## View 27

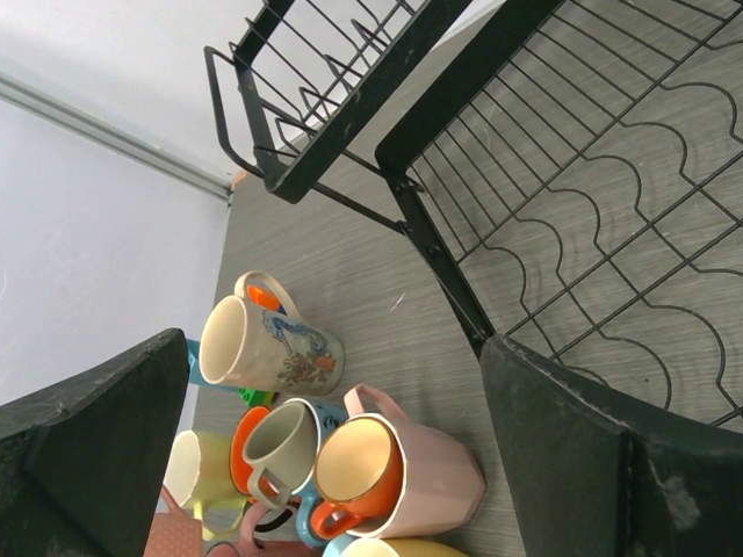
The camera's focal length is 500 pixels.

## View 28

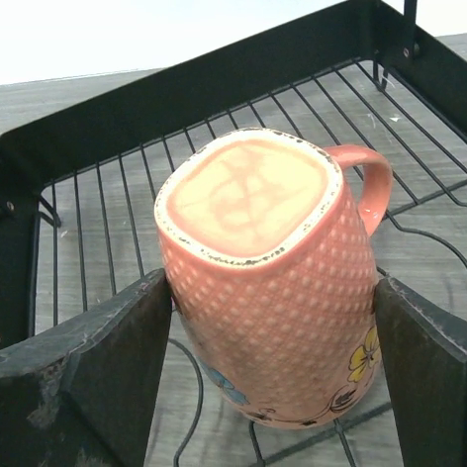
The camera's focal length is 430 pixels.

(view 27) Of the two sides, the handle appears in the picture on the left.
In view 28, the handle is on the right.
